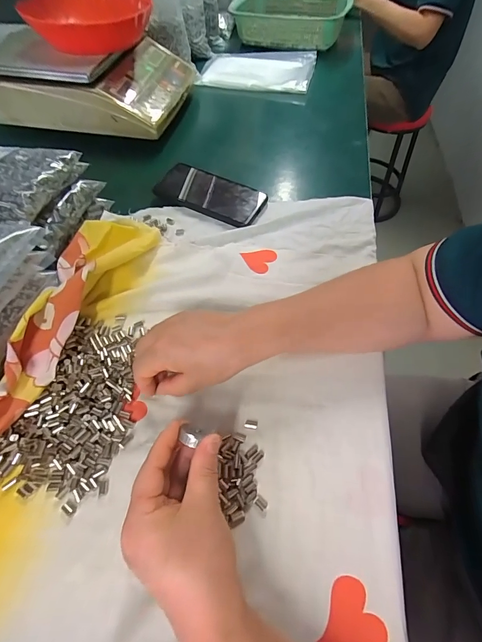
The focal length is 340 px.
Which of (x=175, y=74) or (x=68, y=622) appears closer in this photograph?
(x=68, y=622)

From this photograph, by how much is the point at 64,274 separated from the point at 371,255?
14.85 inches

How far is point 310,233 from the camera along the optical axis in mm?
468

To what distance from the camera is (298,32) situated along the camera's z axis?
800 mm

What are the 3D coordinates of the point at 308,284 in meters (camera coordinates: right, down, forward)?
(0.085, -0.046, 0.420)

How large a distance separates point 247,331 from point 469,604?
1.194 feet

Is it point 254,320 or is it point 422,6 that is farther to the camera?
point 422,6

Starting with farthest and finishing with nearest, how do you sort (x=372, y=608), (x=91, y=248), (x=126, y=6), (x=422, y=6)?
(x=422, y=6) → (x=126, y=6) → (x=91, y=248) → (x=372, y=608)

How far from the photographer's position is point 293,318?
308 millimetres

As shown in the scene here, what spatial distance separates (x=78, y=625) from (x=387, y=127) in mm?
1525

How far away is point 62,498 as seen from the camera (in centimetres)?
29.6

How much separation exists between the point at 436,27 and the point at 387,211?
74.5cm

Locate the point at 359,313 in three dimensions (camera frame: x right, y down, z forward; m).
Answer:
(0.112, -0.008, 0.317)

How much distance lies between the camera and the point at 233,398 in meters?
0.34

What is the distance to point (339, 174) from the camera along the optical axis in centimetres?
55.2

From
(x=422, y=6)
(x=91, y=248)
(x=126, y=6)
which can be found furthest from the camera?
(x=422, y=6)

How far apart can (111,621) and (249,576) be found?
0.10 meters

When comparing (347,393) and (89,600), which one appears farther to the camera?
(347,393)

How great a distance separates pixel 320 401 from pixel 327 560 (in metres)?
0.13

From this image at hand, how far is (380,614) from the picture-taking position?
0.808 ft

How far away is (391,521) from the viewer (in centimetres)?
27.2

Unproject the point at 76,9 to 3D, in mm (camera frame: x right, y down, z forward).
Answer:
(-301, -574, 625)

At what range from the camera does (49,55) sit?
57.5cm
